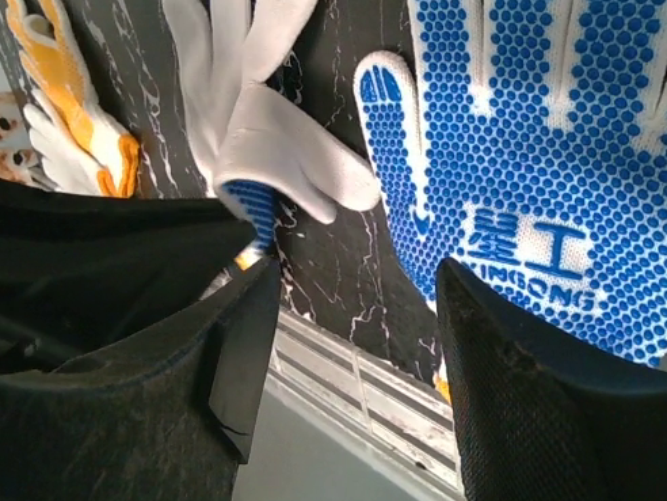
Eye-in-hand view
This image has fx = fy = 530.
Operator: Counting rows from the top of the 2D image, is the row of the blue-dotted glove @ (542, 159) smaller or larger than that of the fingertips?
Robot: The row number is smaller for the blue-dotted glove @ (542, 159).
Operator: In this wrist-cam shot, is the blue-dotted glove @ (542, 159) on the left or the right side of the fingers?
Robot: Right, as far as I can tell.
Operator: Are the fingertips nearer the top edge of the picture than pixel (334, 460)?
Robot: Yes.
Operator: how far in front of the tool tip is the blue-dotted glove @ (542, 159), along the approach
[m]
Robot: Looks like 0.039 m.
